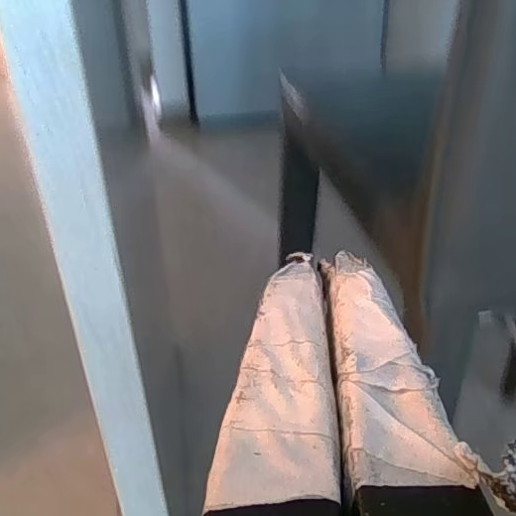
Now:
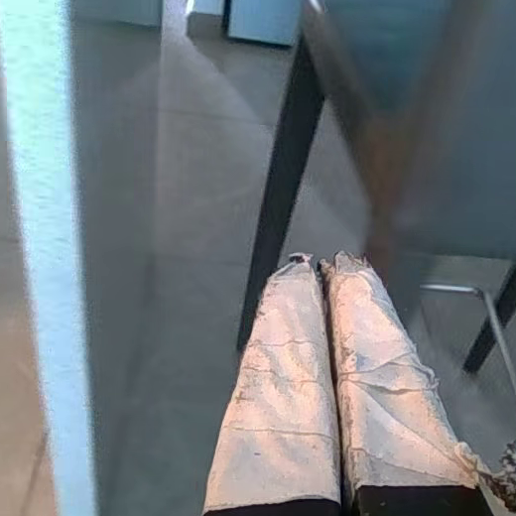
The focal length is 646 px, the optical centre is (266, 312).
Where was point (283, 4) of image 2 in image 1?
[242, 81]
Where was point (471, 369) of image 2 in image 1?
[508, 392]
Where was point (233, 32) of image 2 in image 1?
[200, 113]
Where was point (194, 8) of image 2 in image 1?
[161, 99]
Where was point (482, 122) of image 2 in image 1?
[501, 199]
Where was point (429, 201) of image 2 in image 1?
[465, 274]
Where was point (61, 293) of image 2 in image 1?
[132, 420]
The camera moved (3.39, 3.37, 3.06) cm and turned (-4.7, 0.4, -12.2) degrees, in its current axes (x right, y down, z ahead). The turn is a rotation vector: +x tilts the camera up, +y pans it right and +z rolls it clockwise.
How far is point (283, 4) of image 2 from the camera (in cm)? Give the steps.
Same point in image 1: (242, 81)
Lens distortion: small
Corrected for the turn = (242, 81) rotated by (4.7, -0.4, 12.2) degrees = (293, 19)
Disparity in y = 19 - 4 = 15 px
Pixels from centre = 19 - 312 = -293 px
Depth = (focal length · move down - pixels from centre · move ahead) / disparity = (646 · 3.37 - (-293) · 3.06) / 15 = (2177.02 - (-896.58)) / 15 = 3073.6 / 15 = 204.9 cm
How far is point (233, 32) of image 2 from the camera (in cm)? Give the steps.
Same point in image 1: (200, 113)
Lens distortion: small
Corrected for the turn = (200, 113) rotated by (4.7, -0.4, 12.2) degrees = (244, 43)
Disparity in x = 244 - 233 = 11 px
Pixels from centre = 244 - 266 = -22 px
Depth = (focal length · move right - pixels from centre · move ahead) / disparity = (646 · 3.39 - (-22) · 3.06) / 11 = (2189.94 - (-67.32)) / 11 = 2257.26 / 11 = 205.2 cm
